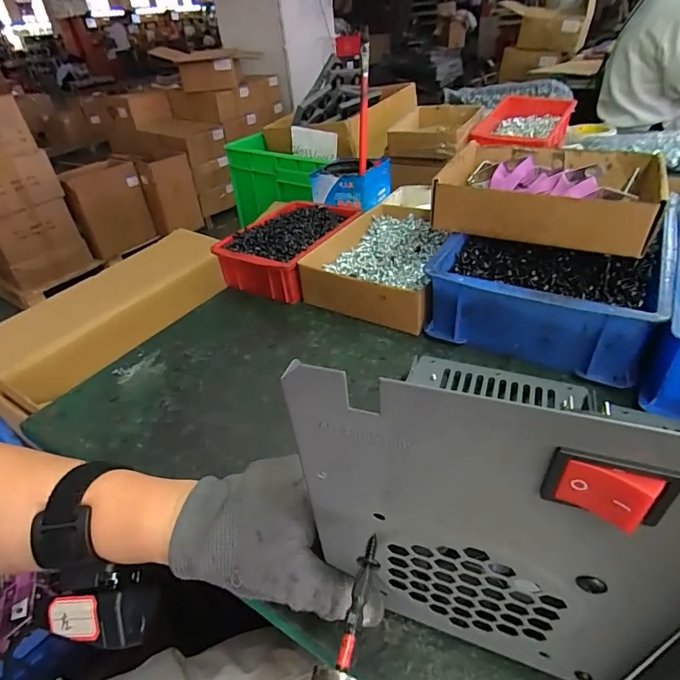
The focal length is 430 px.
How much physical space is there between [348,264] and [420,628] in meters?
0.418

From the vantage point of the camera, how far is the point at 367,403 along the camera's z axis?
0.464ft

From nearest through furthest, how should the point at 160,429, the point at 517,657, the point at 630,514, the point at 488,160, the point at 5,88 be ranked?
the point at 630,514, the point at 517,657, the point at 160,429, the point at 488,160, the point at 5,88

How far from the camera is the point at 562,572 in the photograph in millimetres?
162

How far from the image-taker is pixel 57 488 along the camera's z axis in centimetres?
25.8

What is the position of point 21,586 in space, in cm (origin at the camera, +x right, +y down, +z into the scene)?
(-40.1, 31.0, 53.7)

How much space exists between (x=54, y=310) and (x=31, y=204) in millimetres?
1721

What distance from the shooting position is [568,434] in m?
0.120

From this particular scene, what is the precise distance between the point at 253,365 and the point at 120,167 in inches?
97.38

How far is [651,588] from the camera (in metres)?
0.150

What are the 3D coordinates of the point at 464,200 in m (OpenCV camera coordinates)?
(0.133, -0.150, 0.462)

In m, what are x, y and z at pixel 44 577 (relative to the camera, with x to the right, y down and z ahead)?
(-0.380, 0.305, 0.548)

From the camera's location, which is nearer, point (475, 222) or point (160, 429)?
point (160, 429)

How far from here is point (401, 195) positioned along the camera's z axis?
745 mm

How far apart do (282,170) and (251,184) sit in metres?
0.157

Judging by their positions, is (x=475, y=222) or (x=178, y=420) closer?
(x=178, y=420)

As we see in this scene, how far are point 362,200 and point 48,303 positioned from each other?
657 mm

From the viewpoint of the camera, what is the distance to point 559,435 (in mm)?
122

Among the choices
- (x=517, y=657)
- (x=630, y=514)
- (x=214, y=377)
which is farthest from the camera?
(x=214, y=377)

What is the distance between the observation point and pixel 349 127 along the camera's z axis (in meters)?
1.107

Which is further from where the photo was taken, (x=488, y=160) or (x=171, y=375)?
(x=488, y=160)

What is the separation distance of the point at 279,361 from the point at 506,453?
1.143 ft

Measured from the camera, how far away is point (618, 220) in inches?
16.22
